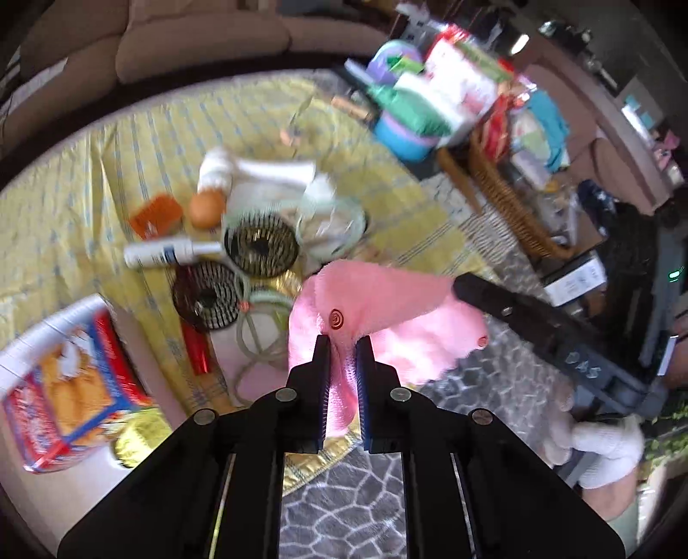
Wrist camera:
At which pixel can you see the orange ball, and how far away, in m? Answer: (x=207, y=209), 0.220 metres
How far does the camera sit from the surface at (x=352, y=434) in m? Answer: 0.204 metres
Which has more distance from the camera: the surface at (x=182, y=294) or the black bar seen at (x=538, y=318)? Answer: the surface at (x=182, y=294)
